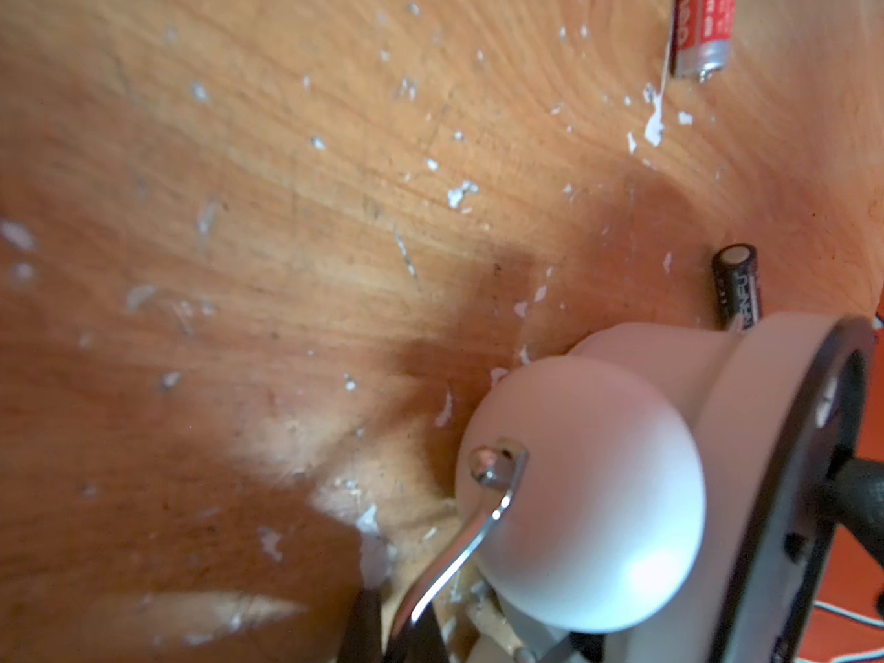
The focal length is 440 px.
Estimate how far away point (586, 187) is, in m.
0.115
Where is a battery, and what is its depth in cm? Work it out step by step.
Location: (734, 264)
Endpoints: (732, 244), (738, 319)
Apparent size = √((738 − 732)² + (319 − 244)²) = 75 px
Physical size ≈ 3.1 cm
Distance = focal length × physical size / apparent size = 440 × 3.1 / 75 = 18.2 cm
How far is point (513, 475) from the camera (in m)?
0.081
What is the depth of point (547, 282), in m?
0.113
